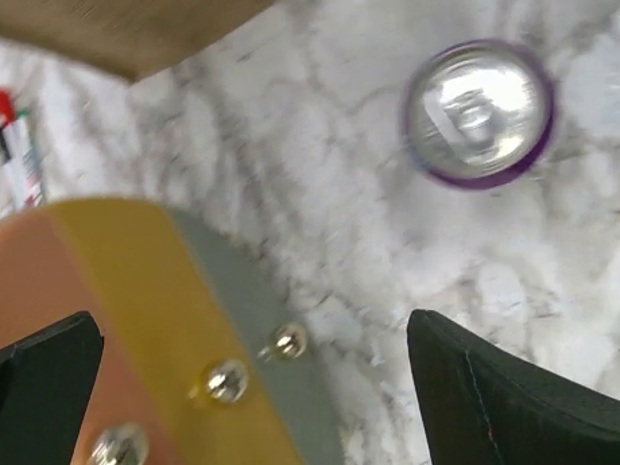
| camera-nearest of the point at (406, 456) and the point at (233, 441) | The point at (233, 441). |
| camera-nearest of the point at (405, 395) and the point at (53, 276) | The point at (53, 276). |
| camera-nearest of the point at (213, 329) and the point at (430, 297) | The point at (213, 329). |
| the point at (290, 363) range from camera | 0.324 m. |
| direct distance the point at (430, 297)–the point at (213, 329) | 0.147 m. |
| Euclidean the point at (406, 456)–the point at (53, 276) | 0.265 m. |
